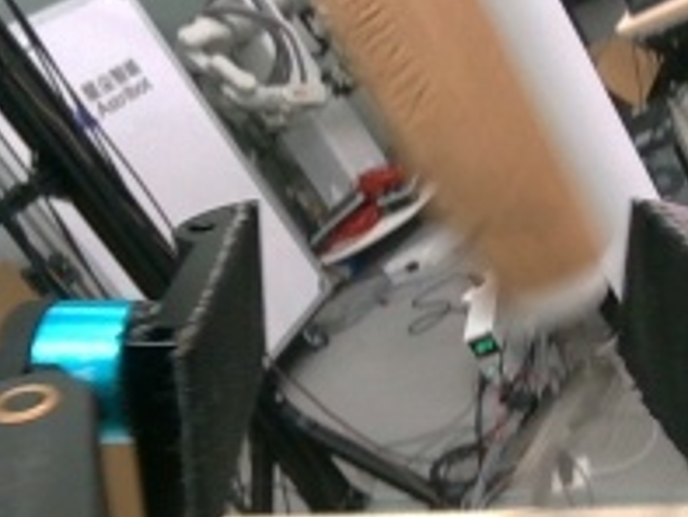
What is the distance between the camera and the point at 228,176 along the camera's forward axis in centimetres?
267.1

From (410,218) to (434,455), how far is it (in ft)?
4.80

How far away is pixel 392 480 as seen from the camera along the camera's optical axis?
4.957 ft

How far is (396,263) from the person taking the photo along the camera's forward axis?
9.322ft

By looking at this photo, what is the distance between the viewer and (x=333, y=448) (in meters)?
1.55

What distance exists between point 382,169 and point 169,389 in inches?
117.34

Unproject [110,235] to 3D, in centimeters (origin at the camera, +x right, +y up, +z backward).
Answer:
(-45.3, 4.5, -148.5)

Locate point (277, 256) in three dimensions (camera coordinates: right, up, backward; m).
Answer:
(-0.240, 0.008, -2.784)

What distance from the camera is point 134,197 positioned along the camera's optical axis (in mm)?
1484

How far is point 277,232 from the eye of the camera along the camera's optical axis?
2811 mm

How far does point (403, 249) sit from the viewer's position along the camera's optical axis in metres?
2.93

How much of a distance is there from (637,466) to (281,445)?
0.68 m

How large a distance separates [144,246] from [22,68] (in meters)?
0.40

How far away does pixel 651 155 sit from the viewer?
1.58m

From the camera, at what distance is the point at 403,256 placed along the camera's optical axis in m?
2.86

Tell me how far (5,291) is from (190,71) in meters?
1.19

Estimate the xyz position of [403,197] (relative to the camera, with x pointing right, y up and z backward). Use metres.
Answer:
(0.234, 0.241, -2.963)
